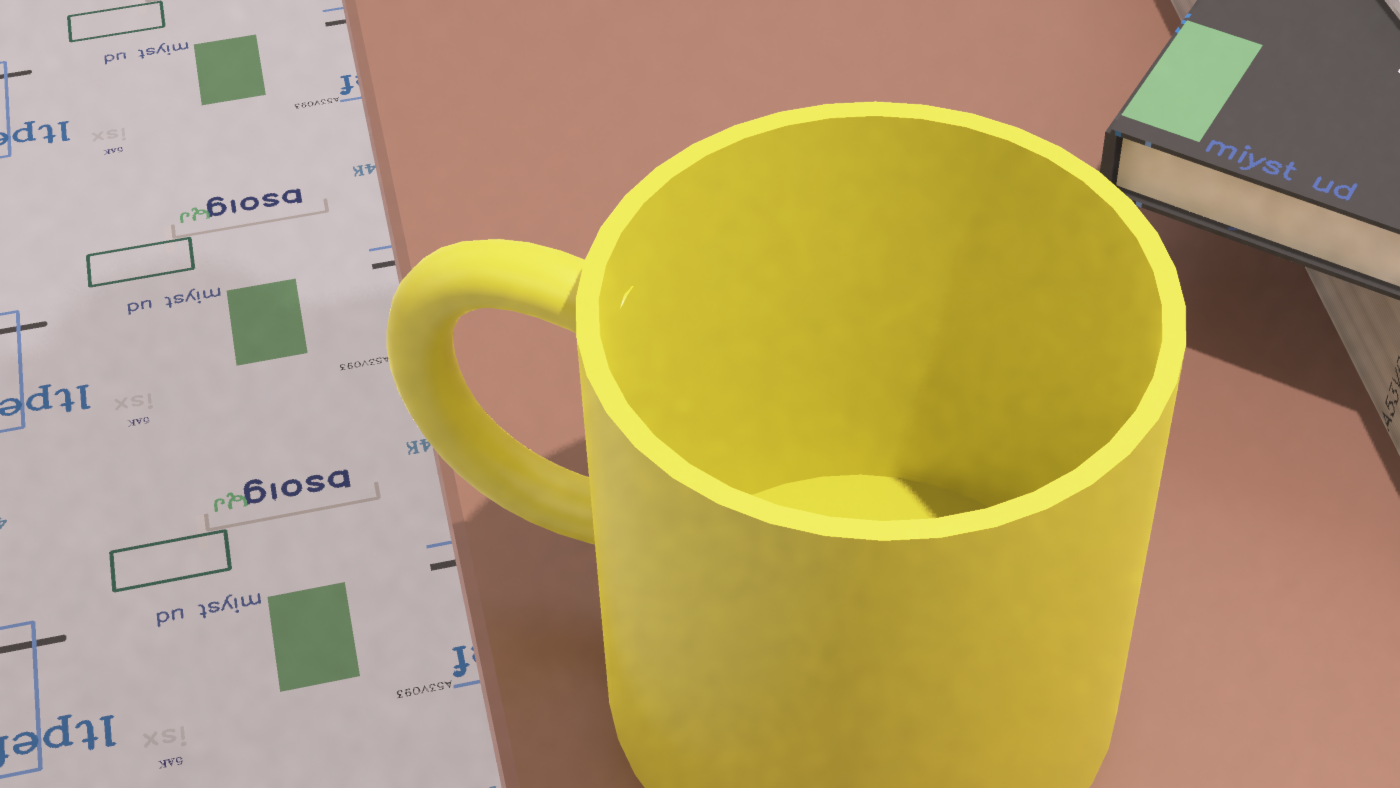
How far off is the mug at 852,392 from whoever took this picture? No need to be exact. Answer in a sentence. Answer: The camera is separated from the mug at 852,392 by 0.38 m.
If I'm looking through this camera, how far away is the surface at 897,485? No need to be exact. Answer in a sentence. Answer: The distance between the lens and the surface at 897,485 is 0.39 m.
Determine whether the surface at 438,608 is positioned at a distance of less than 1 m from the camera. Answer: no
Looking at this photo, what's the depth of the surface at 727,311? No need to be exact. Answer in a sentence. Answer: The estimated depth of the surface at 727,311 from the camera is 0.36 m.
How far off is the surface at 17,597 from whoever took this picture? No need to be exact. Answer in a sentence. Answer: From the lens, the surface at 17,597 is about 1.48 m away.
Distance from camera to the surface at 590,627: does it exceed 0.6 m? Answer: no
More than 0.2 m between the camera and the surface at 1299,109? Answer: yes
